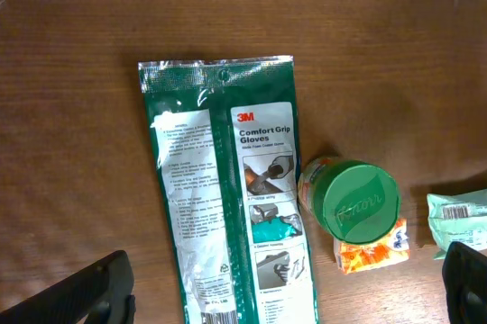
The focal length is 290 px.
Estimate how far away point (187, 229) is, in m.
0.28
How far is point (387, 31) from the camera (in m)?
0.30
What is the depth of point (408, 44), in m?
0.31
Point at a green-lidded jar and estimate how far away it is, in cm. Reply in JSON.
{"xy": [349, 194], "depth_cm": 22.5}
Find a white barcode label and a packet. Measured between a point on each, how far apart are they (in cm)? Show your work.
White barcode label: at (454, 211), depth ≈ 30.5 cm
Packet: at (221, 104), depth ≈ 27.2 cm
Offset in the image plane ≈ 25.9 cm
Depth offset = 30.5 - 27.2 = 3.3 cm
Total distance = √(offset in the image plane² + depth offset²) = √(25.9² + 3.3²) = 26.1 cm
